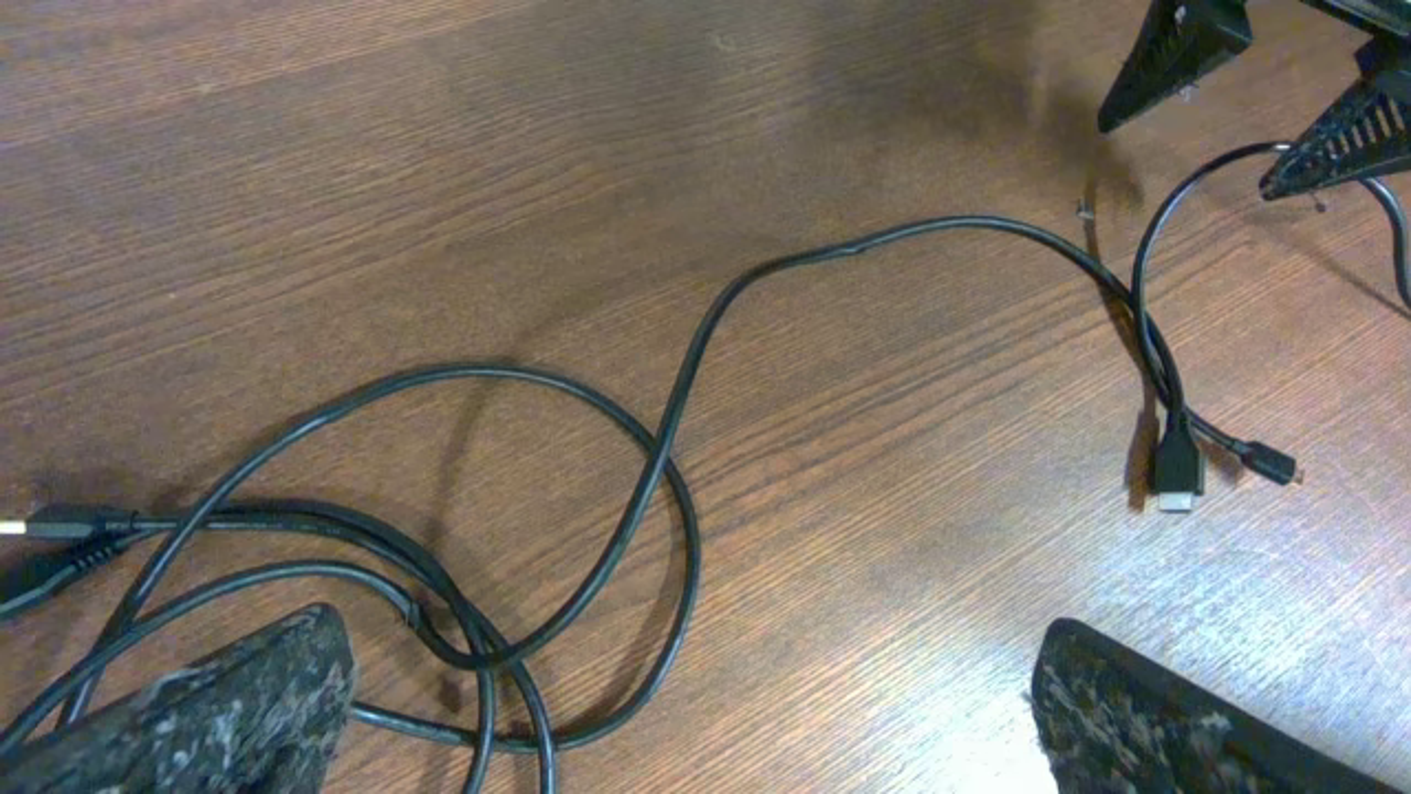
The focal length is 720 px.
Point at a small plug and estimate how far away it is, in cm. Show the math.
Position in the image: (1178, 464)
Edge pixels: (1177, 422), (1177, 510)
Span in pixels = 510 - 422 = 88 px
True span ~ 4.3 cm
Distance from the camera = focal length * true span / span in pixels = 720 * 4.3 / 88 = 35.2 cm
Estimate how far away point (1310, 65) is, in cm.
46.9
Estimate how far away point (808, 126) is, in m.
0.365
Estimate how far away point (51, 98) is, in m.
0.289
